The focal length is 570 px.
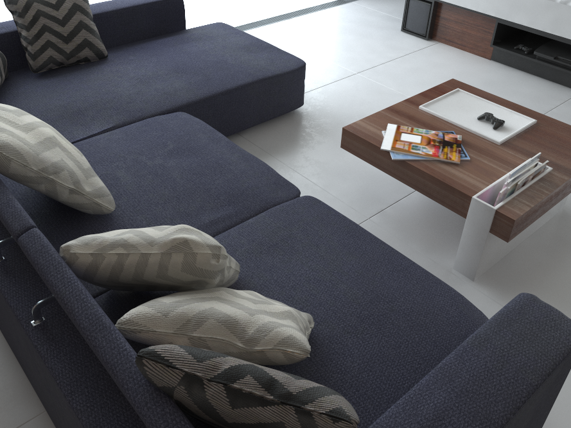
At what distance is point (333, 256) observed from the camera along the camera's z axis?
1.79 meters

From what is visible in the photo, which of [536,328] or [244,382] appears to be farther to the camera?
[536,328]

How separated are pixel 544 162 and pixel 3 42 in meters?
2.51

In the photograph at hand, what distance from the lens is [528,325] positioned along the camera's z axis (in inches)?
53.2

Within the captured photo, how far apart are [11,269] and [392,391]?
3.40ft

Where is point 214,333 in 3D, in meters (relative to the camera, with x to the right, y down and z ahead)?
(-0.15, 0.25, 1.20)

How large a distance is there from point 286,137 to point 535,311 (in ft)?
5.89

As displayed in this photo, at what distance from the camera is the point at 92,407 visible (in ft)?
4.00

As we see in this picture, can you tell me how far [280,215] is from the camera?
1964 millimetres

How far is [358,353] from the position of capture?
4.92ft

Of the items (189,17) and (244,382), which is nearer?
(244,382)

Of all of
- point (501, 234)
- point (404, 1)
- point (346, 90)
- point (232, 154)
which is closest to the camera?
point (501, 234)

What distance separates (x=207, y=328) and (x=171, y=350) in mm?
147

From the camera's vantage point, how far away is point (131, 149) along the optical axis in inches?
87.8

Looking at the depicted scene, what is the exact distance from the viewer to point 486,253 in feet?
6.96

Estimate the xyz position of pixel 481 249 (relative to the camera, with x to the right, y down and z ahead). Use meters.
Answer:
(0.71, 0.13, 2.08)

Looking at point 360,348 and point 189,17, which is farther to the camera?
point 189,17

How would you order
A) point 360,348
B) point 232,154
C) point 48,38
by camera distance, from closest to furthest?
1. point 360,348
2. point 232,154
3. point 48,38

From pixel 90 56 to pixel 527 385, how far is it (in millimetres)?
2471

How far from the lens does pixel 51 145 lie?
1733mm

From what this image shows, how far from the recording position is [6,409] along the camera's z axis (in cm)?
170

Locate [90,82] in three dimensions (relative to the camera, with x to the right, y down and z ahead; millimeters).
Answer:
(-930, -625, 2643)

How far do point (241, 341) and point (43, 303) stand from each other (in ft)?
1.72
